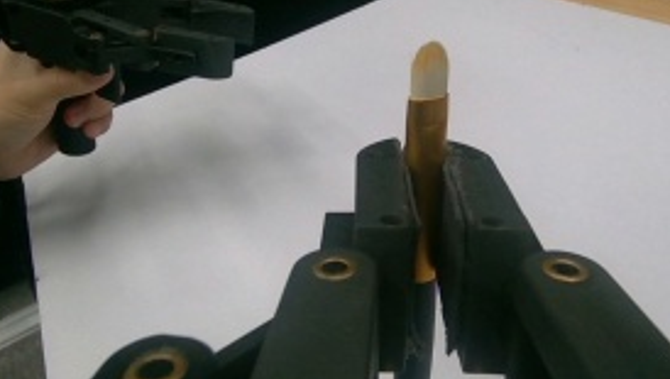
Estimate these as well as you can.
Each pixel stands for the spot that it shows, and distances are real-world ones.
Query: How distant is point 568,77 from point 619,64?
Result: 1.6 in.
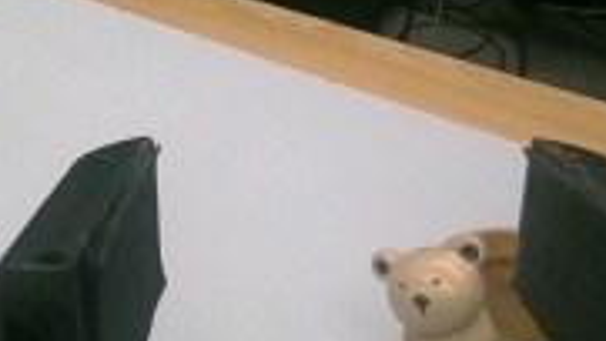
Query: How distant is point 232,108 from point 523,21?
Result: 65.2 in.
